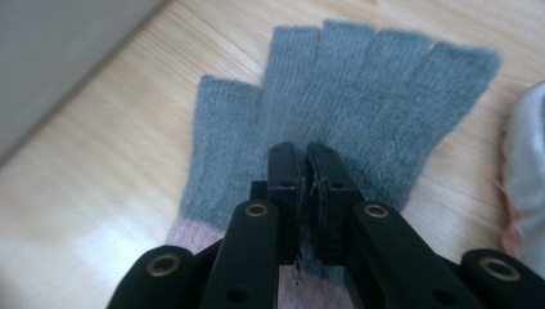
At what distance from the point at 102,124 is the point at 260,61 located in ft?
0.30

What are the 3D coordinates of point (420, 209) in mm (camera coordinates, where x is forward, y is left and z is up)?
(125, -67, -25)

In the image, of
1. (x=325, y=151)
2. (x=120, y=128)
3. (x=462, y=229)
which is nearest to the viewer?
(x=325, y=151)

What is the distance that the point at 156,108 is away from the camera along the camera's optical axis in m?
0.15

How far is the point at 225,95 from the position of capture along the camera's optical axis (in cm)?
11.4

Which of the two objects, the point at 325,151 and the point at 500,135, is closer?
the point at 325,151

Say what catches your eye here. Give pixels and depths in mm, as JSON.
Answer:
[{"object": "grey glove", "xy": [360, 97], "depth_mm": 103}]

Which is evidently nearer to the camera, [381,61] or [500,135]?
[381,61]

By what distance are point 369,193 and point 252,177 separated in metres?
0.04

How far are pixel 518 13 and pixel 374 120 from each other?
132 mm

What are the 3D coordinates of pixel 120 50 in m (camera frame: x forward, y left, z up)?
(0.162, 0.089, 0.060)

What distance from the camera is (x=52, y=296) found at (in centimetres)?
12.3

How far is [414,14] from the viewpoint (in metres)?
0.16

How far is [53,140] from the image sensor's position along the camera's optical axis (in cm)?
14.7

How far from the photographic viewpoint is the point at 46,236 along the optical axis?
0.13m

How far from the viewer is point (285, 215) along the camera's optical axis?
0.08 m

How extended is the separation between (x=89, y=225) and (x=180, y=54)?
101 mm

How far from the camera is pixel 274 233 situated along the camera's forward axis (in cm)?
6.2
